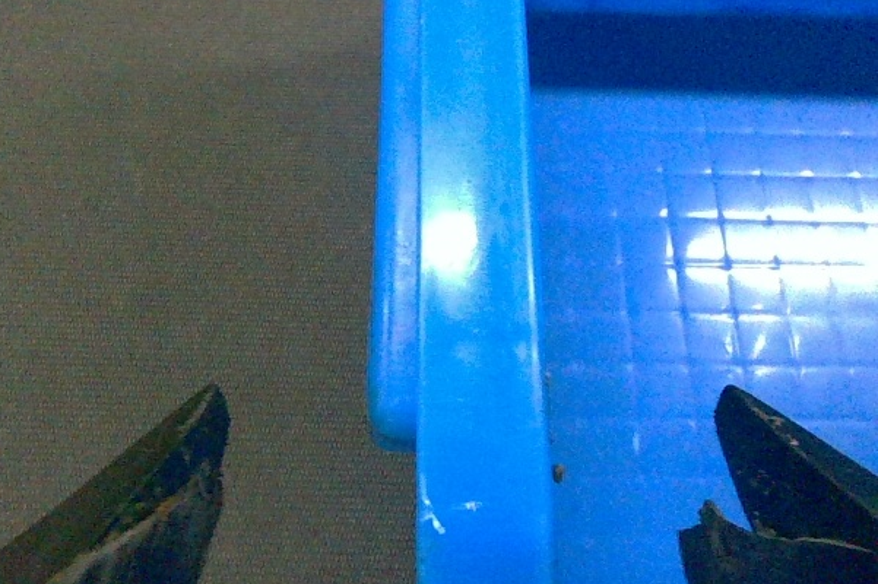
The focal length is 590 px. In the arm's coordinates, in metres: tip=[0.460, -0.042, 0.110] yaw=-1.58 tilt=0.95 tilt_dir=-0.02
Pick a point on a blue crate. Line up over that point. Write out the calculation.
Blue crate: at (625, 228)
Going straight down, the gripper lands at: (474, 411)
Gap right in the image ≈ 0.077 m
Gap up in the image ≈ 0.097 m
Image right, in the arm's axes = (cos(yaw), sin(yaw)) = (cos(-1.58), sin(-1.58)) = (-0.009, -1.000)
Image up, in the arm's axes = (-sin(yaw), cos(yaw)) = (1.000, -0.009)
Move = gap right · image right + gap up · image up = 0.077 · (-0.009, -1.000) + 0.097 · (1.000, -0.009) = (0.096, -0.078) m
Goal = tip + move = (0.460, -0.042) + (0.096, -0.078) = (0.556, -0.120) m
Length of the move = √(0.096² + (-0.078)²) = 0.124 m
Lined up to begin with (within 0.02 m)? 0.124 ≥ 0.02, so no
